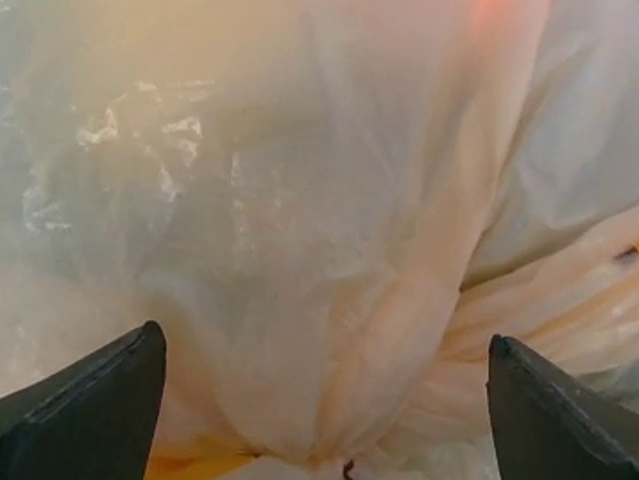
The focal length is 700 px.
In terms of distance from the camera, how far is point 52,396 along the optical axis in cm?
10.5

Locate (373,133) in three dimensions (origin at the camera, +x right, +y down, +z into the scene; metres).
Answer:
(0.013, -0.026, 0.170)

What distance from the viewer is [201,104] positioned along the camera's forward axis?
16.8cm

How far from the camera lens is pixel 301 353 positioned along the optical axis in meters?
0.16

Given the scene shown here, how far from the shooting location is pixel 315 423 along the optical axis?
6.49 inches

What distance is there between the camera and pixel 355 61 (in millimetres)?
173

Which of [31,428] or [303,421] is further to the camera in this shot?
[303,421]

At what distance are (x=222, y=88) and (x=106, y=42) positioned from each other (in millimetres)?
35

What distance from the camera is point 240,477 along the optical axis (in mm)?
154

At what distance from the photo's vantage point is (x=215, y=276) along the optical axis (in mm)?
160

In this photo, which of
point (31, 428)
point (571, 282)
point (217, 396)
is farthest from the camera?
point (571, 282)

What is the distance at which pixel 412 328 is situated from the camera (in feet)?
0.55

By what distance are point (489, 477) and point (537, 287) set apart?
0.05 meters

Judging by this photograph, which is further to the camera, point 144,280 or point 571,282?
point 571,282

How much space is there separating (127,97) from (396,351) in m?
0.09

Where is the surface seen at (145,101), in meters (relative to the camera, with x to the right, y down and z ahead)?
(-0.041, -0.033, 0.170)

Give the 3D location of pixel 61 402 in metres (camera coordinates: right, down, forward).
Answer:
(-0.038, 0.024, 0.103)

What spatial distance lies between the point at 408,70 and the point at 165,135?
61mm

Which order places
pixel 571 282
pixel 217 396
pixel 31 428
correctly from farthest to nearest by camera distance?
pixel 571 282, pixel 217 396, pixel 31 428

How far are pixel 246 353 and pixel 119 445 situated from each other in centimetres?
4.3

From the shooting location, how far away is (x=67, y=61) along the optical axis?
0.588 feet

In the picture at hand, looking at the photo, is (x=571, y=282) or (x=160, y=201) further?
(x=571, y=282)

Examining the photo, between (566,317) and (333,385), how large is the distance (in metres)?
0.07
